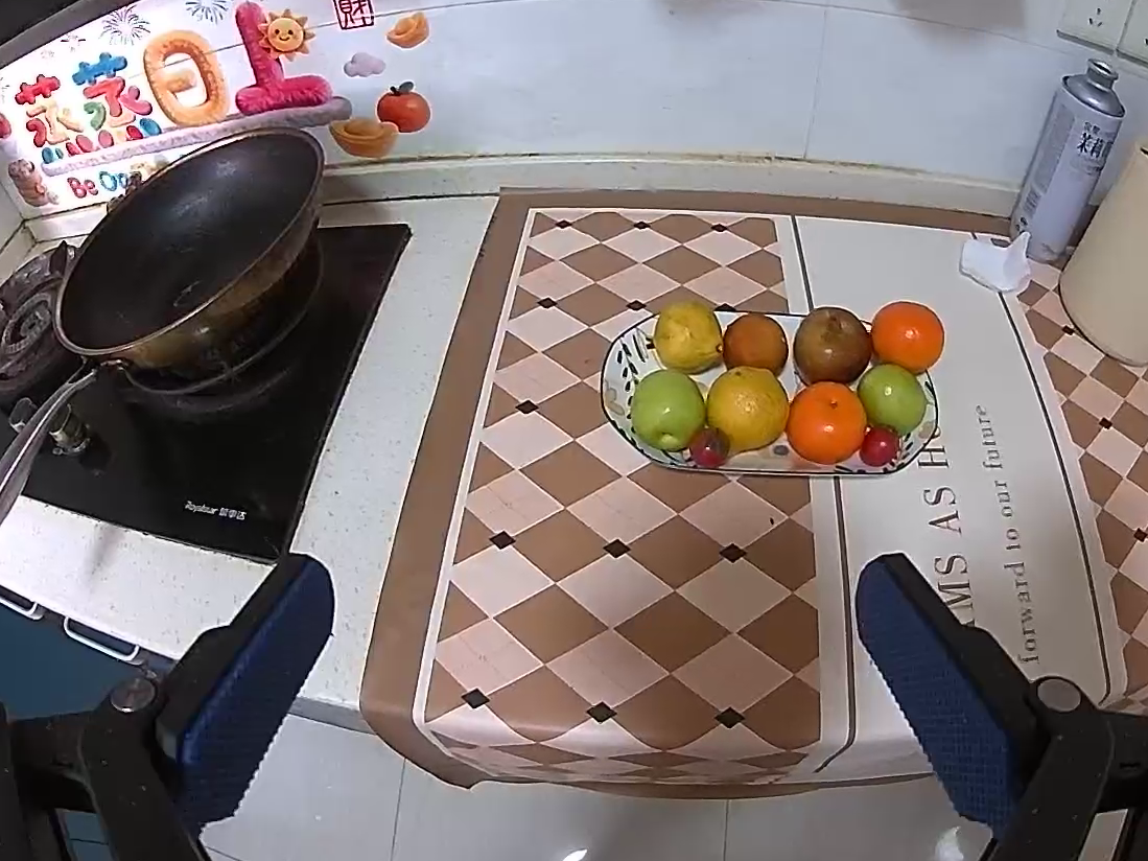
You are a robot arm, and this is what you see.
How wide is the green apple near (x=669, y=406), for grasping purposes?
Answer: About 56 mm
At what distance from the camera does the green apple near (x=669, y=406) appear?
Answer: About 456 mm
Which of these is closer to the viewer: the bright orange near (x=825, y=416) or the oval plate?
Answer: The bright orange
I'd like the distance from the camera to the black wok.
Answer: About 591 mm
